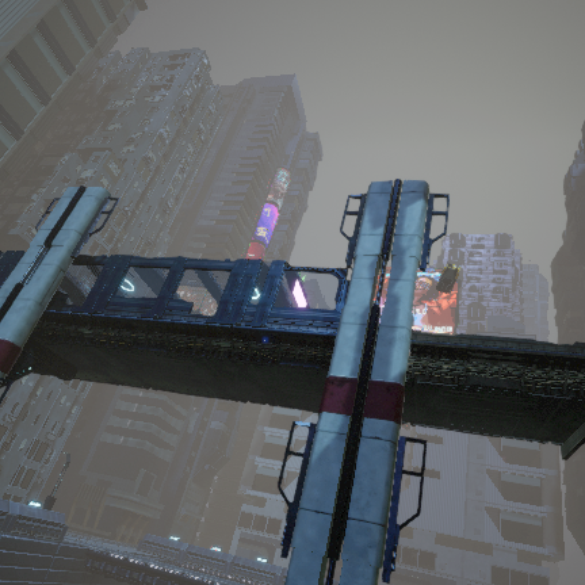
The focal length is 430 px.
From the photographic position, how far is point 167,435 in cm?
7329

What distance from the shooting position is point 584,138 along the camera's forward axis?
78.5 metres

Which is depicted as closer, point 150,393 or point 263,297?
point 263,297

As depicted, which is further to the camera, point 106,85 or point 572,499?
point 106,85

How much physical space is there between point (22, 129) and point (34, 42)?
9.84 meters

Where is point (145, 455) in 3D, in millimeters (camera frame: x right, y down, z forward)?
(-23398, 26371, 67729)

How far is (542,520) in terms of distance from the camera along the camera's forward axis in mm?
63750

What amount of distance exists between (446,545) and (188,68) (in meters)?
89.1

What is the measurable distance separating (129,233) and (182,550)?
141 ft

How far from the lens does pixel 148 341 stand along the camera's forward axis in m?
16.5

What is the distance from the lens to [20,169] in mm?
63716

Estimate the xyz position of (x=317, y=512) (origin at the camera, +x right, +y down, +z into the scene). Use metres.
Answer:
(0.61, 5.38, 9.97)

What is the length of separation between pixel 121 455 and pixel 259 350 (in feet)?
209

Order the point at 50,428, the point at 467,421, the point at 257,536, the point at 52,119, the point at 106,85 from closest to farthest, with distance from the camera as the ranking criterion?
the point at 467,421, the point at 50,428, the point at 52,119, the point at 257,536, the point at 106,85

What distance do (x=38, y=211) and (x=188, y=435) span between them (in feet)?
140

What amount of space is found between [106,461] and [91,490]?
5027 millimetres

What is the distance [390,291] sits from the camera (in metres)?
13.4

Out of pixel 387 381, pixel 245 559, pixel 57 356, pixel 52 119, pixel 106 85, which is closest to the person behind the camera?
pixel 387 381

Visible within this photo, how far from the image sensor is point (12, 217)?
5787 cm

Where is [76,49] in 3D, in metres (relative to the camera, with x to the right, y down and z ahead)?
(-26.16, -29.05, 57.79)

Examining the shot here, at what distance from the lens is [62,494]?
64.2 m

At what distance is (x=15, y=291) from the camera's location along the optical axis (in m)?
17.5

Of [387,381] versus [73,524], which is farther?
[73,524]
